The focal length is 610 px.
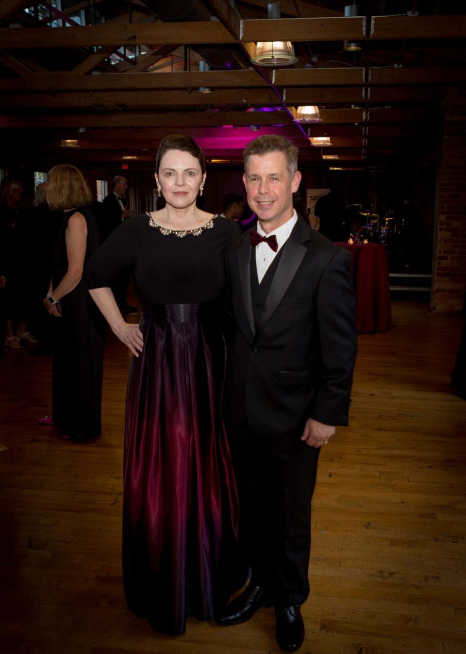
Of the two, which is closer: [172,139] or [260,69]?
[172,139]

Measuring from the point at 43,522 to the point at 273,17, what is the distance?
179 inches

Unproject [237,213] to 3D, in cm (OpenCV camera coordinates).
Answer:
(5, -112, 602)

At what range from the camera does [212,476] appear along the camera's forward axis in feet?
6.39

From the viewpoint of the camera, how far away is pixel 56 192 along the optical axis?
10.6 ft

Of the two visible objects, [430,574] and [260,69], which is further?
[260,69]

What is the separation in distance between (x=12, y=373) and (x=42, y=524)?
269 centimetres

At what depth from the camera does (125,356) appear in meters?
5.68

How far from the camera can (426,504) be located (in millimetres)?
2809

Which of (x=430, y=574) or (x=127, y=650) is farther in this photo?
(x=430, y=574)

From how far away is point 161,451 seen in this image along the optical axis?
6.23ft

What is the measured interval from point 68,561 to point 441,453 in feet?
6.92

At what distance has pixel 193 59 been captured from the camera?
13.7 meters

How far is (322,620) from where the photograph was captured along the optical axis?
6.49 feet

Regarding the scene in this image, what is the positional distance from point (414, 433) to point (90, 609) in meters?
2.35

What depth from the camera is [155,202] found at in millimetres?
19500

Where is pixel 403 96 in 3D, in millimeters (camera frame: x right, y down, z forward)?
(2290, -3097, 8219)

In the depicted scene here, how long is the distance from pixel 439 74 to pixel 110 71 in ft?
23.7

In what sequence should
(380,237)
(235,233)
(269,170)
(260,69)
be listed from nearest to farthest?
(269,170), (235,233), (260,69), (380,237)

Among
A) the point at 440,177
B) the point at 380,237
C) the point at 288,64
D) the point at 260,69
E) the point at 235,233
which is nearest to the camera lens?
the point at 235,233

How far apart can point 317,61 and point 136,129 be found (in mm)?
4155

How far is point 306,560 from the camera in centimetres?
189

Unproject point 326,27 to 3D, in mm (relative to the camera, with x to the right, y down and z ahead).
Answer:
(813, -2597, 5312)
